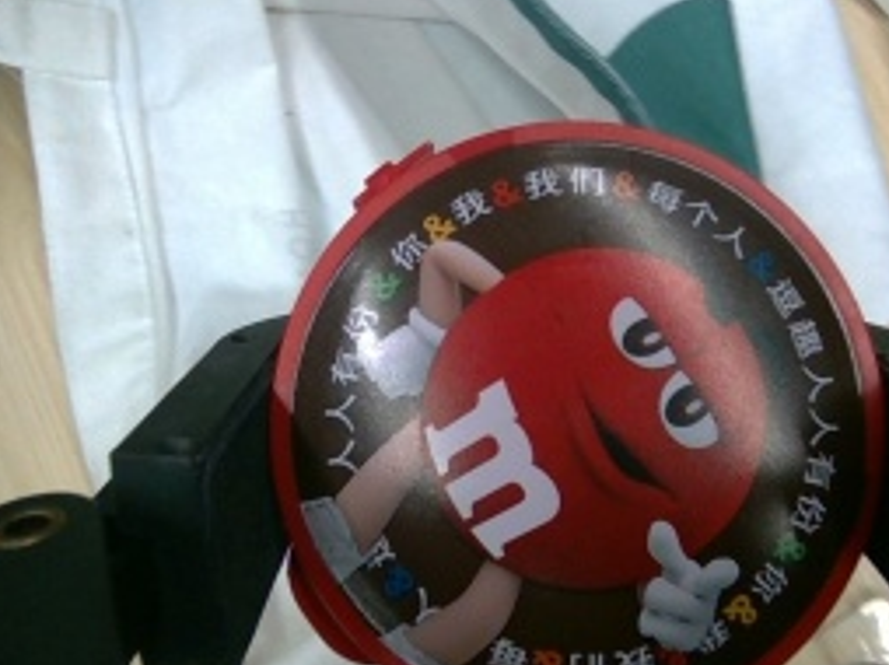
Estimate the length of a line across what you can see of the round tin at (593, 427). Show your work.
Real size ≈ 6.4 cm
Edge pixels: (274, 427), (880, 427)
Size in pixels = 880 − 274 = 606 px
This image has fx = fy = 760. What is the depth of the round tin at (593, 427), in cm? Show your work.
Depth = focal length × real size / size in pixels = 760 × 6.4 / 606 = 8.0 cm
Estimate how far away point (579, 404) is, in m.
0.08
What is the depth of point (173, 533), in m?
0.07
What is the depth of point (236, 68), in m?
0.27
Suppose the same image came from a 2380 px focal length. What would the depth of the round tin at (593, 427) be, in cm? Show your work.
Depth = focal length × real size / size in pixels = 2380 × 6.4 / 606 = 25.1 cm
